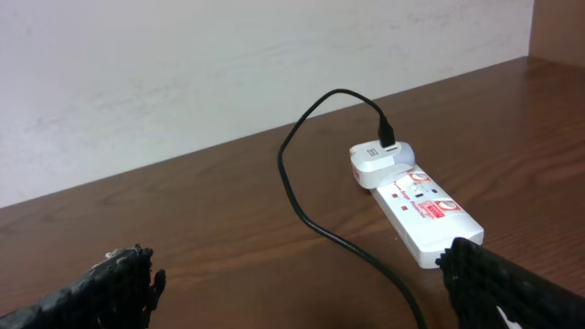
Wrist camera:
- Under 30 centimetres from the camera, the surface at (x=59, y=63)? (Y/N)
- N
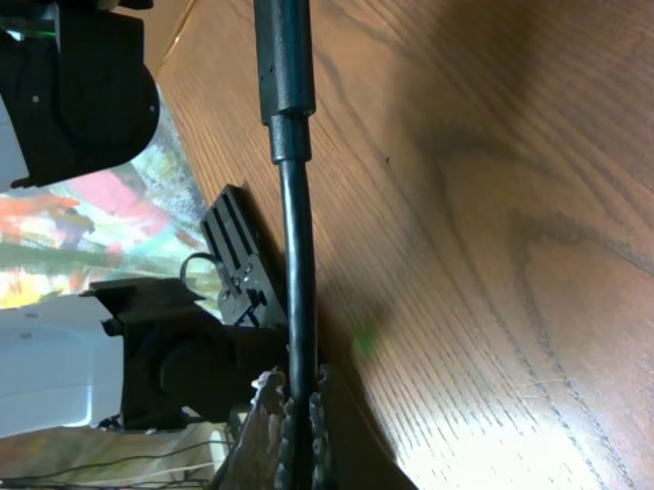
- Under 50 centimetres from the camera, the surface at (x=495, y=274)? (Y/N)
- Y
